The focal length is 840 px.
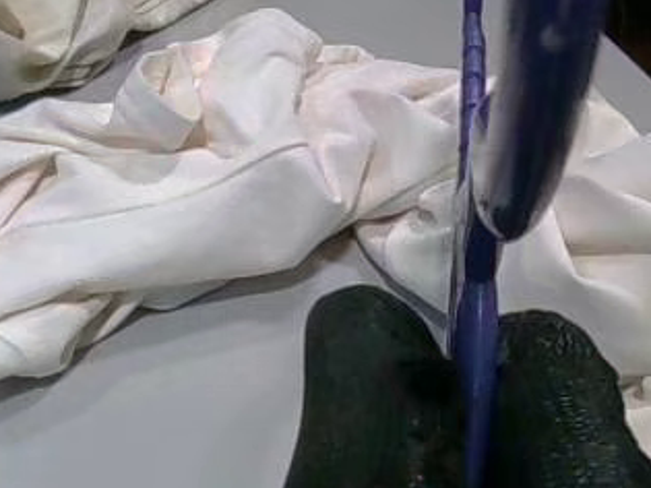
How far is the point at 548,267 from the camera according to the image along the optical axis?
0.23 metres

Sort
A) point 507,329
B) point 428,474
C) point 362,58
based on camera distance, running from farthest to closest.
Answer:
point 362,58 > point 507,329 > point 428,474

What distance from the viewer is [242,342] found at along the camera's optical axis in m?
0.26

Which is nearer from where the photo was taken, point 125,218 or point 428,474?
point 428,474

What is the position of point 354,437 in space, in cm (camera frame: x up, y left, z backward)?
(-1.5, -0.2, -6.6)

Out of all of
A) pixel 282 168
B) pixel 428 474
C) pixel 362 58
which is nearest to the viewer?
pixel 428 474

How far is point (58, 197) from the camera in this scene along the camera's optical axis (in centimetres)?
27.3

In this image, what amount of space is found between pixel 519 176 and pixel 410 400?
0.87 inches

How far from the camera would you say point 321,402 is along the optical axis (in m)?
0.07

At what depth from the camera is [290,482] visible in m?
0.07

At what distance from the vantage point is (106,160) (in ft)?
0.94

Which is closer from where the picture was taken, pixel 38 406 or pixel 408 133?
pixel 38 406

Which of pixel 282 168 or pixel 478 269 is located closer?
pixel 478 269

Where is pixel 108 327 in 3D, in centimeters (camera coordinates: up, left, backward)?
(-2.7, 6.8, -26.6)

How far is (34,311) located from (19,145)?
7.2 centimetres

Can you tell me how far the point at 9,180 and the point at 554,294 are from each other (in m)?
0.18

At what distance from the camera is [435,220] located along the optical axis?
11.26 inches

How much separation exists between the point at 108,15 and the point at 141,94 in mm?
179

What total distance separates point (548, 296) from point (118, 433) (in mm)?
126

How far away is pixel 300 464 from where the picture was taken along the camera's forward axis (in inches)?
2.67

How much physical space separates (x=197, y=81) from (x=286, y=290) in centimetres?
8.7

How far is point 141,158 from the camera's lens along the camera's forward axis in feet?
0.93

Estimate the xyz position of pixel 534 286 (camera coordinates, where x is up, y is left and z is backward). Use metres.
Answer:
(-0.012, -0.060, -0.235)
